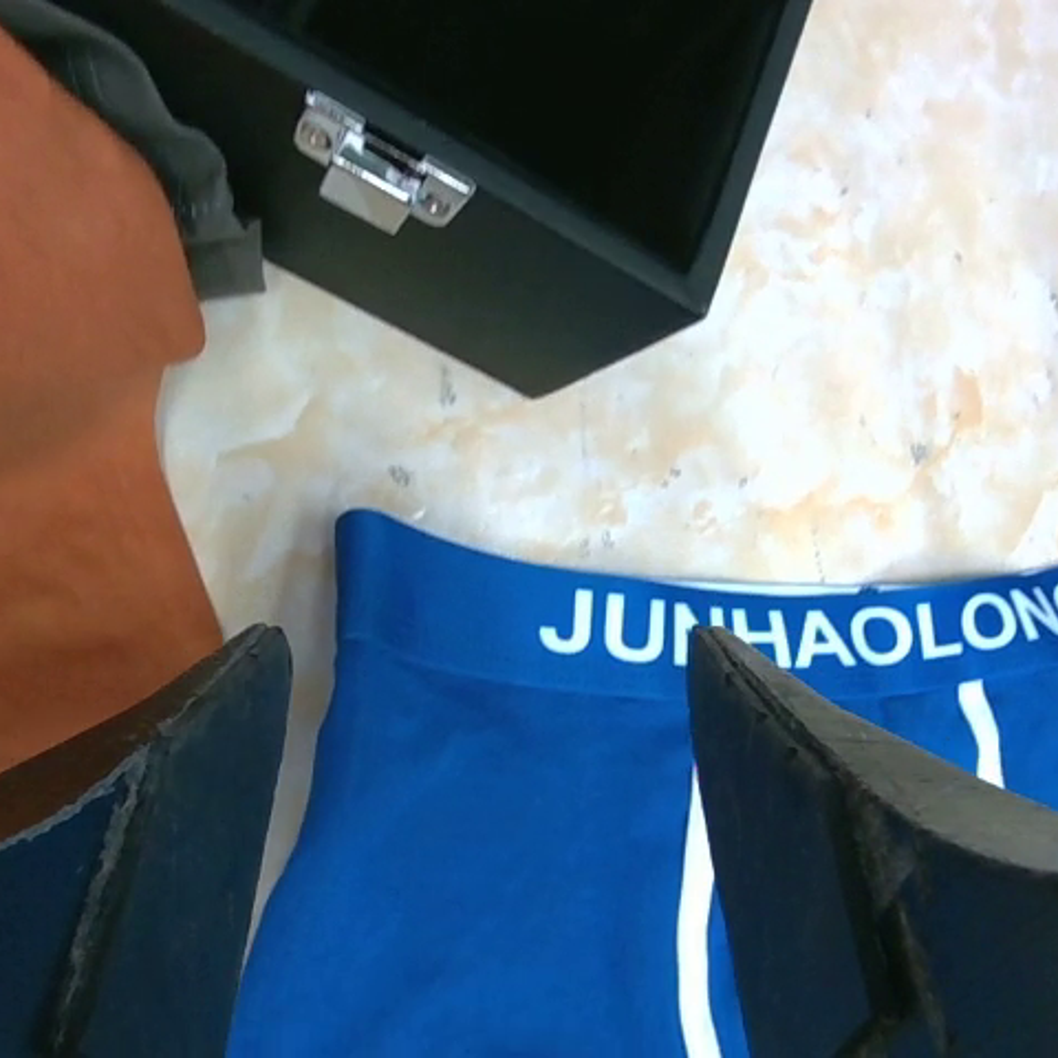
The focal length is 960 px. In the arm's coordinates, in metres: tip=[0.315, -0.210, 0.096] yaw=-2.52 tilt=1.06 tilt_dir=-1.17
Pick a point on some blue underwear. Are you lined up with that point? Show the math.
Blue underwear: pixel (492, 920)
Going straight down, the gripper lands at: (372, 656)
Gap right in the picture ≈ 0.032 m
Gap up in the picture ≈ -0.061 m
Picture right, in the arm's axes = (cos(yaw), sin(yaw)) = (cos(-2.52), sin(-2.52)) = (-0.813, -0.582)
Picture up, in the arm's axes = (-sin(yaw), cos(yaw)) = (0.582, -0.813)
Move = gap right × picture right + gap up × picture up = 0.032 × (-0.813, -0.582) + (-0.061) × (0.582, -0.813) = (-0.062, 0.031) m
New position = tip + move = (0.315, -0.210) + (-0.062, 0.031) = (0.253, -0.179) m
Length of the move = √((-0.062)² + 0.031²) = 0.069 m
Lined up (within 0.02 m)? 0.069 ≥ 0.02, so no
